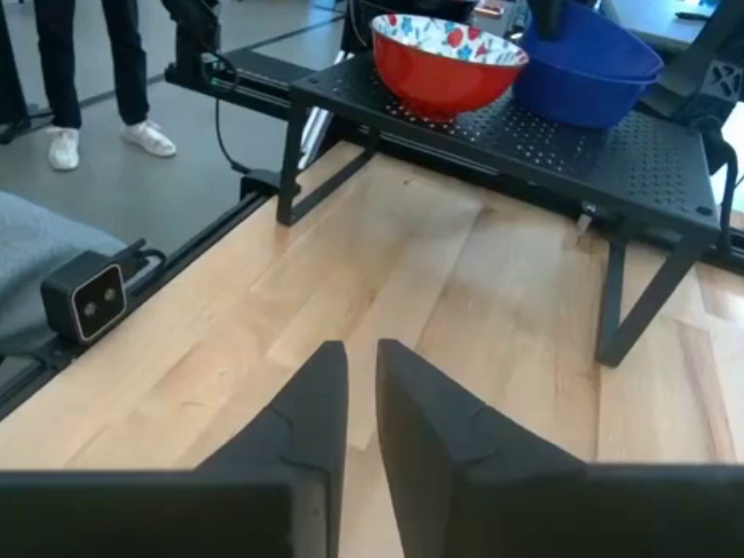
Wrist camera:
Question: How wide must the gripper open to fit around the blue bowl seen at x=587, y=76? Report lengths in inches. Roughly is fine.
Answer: Roughly 4 inches.

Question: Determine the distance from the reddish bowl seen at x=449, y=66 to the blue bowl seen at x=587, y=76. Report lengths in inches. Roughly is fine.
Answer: Roughly 5 inches.

